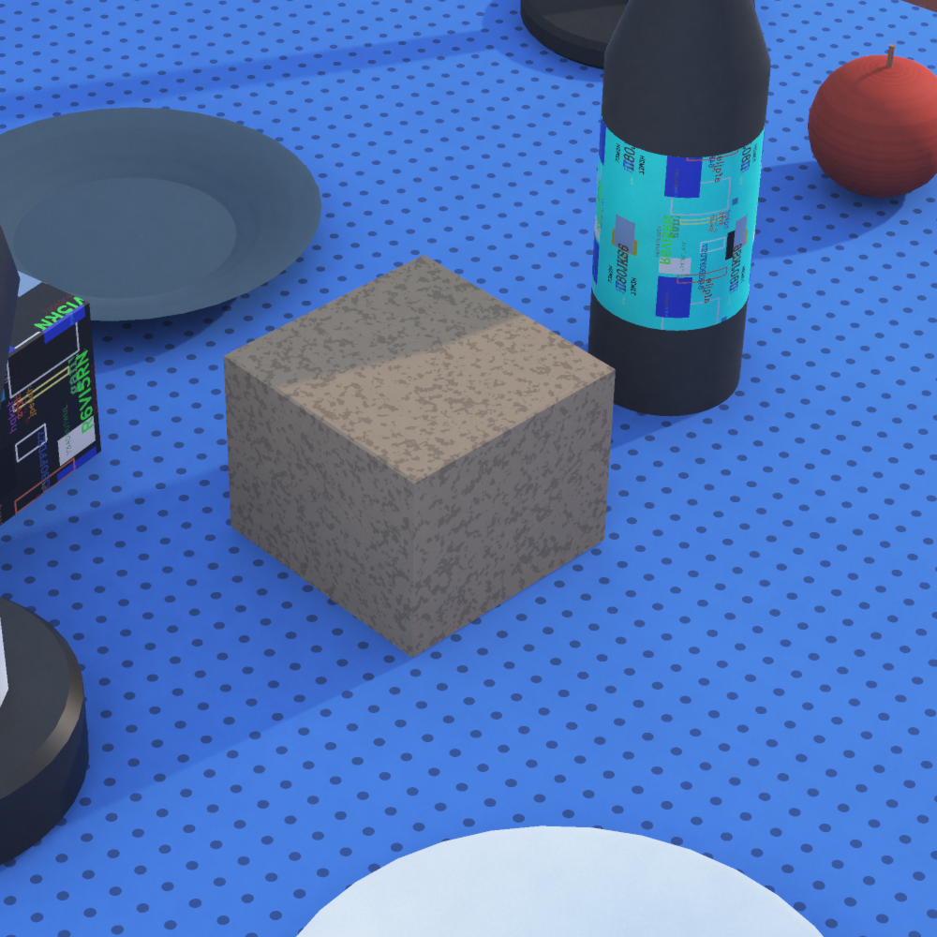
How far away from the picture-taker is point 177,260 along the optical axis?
1106 millimetres

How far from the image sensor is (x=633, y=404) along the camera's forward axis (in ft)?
3.40

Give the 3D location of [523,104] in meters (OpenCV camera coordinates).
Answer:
(0.025, -0.164, 1.219)

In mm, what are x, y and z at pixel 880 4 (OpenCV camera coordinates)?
(198, -223, 1301)

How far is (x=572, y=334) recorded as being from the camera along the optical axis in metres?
1.08

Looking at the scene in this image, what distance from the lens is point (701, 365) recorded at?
1.02 meters

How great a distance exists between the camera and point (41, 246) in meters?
1.11

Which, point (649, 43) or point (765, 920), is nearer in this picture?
point (765, 920)

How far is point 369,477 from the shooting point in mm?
893

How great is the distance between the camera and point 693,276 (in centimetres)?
99.6

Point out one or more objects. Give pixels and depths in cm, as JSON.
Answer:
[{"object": "plate", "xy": [152, 208], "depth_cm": 113.7}]

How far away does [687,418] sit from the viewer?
1.03 m

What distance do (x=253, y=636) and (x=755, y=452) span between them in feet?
0.70

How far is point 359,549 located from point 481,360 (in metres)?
0.08

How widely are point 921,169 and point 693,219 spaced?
0.628 feet

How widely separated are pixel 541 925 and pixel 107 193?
0.45 meters

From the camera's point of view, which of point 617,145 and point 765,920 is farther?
point 617,145

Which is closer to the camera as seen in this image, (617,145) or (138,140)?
(617,145)
